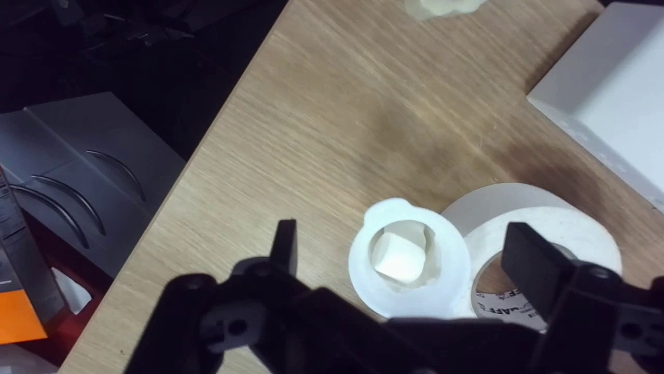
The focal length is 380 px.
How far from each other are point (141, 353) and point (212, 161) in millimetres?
228

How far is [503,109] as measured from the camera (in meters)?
0.285

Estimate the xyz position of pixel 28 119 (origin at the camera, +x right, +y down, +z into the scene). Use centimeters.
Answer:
(-54.0, -12.3, 67.8)

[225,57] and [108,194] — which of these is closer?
[108,194]

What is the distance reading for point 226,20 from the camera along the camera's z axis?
0.921 metres

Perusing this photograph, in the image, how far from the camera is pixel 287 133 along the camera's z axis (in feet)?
0.950

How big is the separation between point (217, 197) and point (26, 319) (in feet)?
1.365

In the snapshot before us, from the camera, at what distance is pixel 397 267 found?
0.874 feet

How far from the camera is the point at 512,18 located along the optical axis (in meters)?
0.263

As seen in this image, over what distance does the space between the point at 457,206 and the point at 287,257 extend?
21.3 cm

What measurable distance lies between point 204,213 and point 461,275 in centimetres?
20.3

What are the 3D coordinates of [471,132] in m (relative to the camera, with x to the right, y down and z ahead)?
(0.107, -0.043, 0.291)

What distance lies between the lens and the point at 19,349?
0.538m

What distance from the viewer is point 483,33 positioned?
26.6cm

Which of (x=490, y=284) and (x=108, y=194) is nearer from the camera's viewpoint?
(x=490, y=284)

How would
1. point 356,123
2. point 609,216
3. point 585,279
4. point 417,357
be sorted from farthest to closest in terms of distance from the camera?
1. point 609,216
2. point 356,123
3. point 585,279
4. point 417,357

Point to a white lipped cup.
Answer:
(451,288)

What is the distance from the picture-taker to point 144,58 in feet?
3.091
